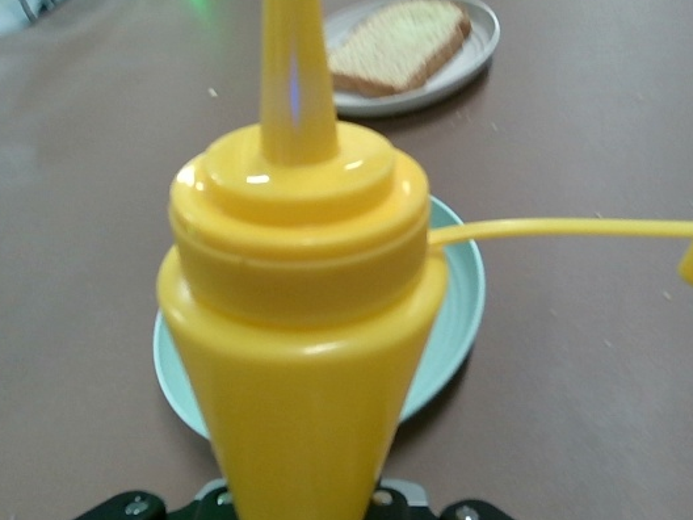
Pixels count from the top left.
Give the pixel coordinates of a bottle. -> (292, 353)
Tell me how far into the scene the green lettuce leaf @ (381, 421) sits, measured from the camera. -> The camera can't see the green lettuce leaf from here.
I want to know how far pixel (87, 498) is from the camera. -> About 27.6 centimeters
